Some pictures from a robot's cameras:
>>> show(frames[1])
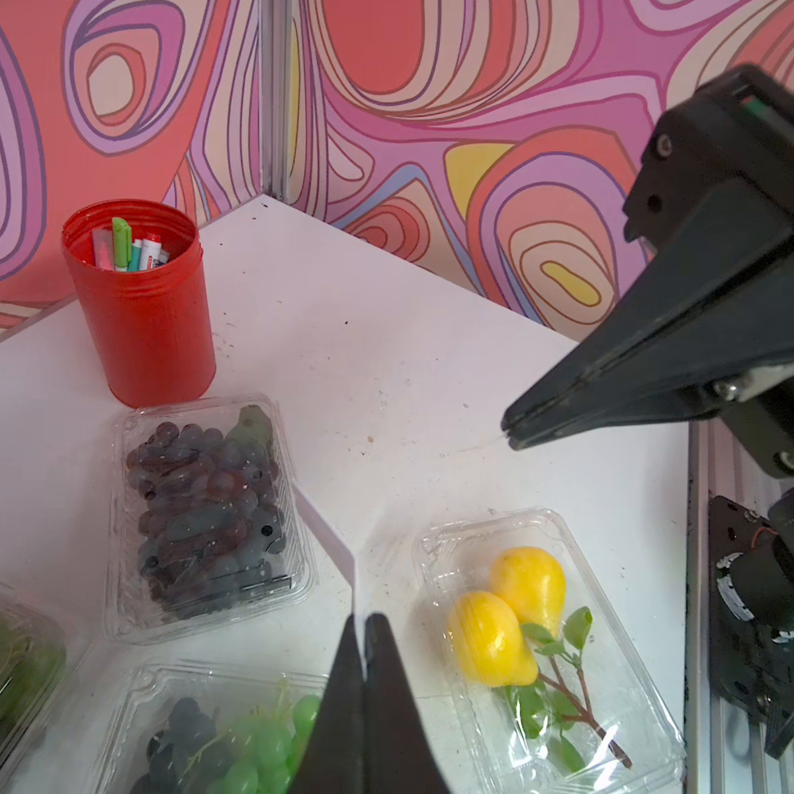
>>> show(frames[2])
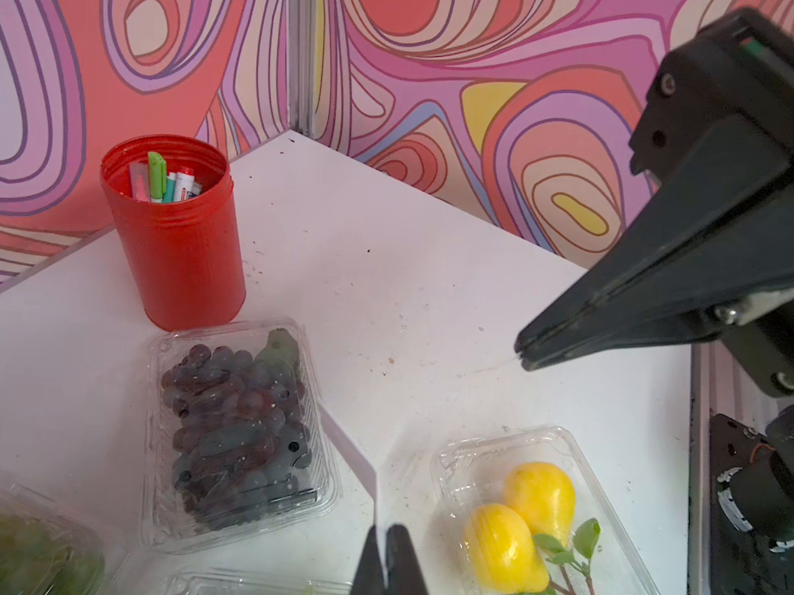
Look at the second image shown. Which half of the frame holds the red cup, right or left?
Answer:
Left.
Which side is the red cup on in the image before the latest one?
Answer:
Left.
